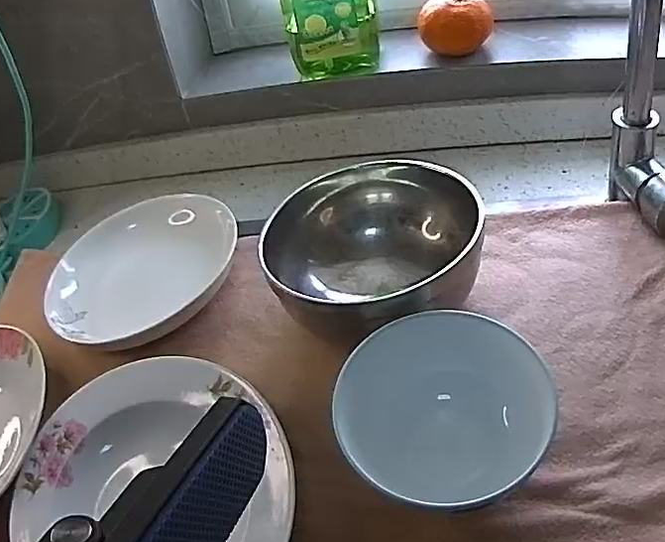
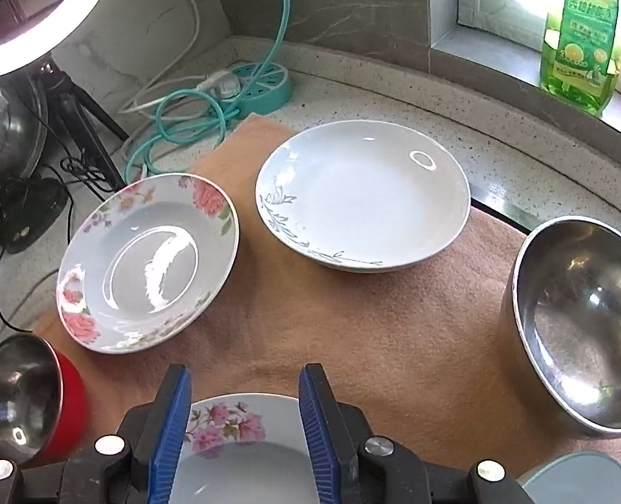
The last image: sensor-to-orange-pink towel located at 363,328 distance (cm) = 26.3
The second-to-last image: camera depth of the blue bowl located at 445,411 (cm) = 31.9
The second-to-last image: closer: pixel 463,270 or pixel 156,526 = pixel 156,526
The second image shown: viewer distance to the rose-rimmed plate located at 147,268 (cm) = 31.3
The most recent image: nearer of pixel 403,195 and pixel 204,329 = pixel 204,329
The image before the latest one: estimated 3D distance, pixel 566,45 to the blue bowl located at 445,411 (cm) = 42.3
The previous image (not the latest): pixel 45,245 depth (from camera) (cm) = 65.5
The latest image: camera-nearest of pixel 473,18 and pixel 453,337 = pixel 453,337
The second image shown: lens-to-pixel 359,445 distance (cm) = 8.2
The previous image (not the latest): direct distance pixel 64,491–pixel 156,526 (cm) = 33.2
